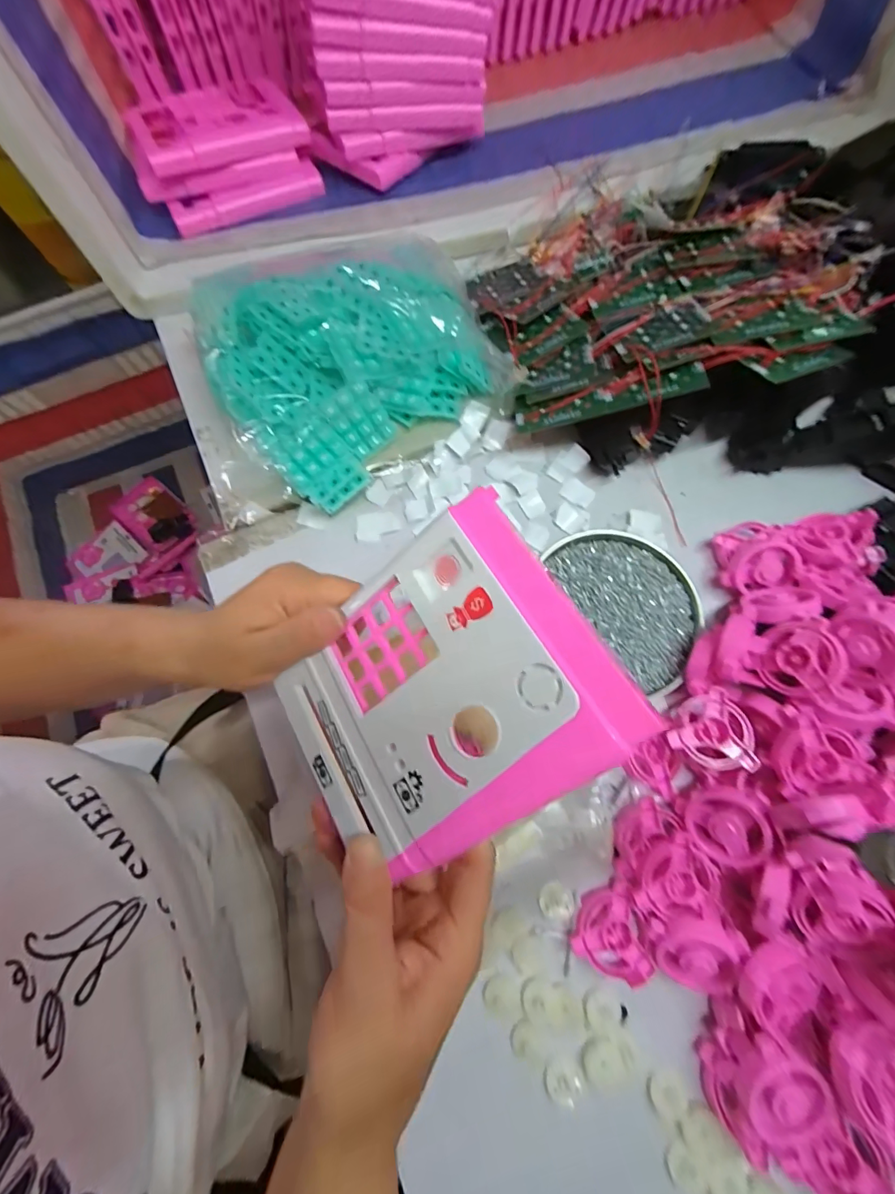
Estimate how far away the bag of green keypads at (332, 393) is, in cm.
38.4
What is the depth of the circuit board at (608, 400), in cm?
35.9
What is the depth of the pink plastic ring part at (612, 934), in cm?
29.4
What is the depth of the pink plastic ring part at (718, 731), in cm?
30.8
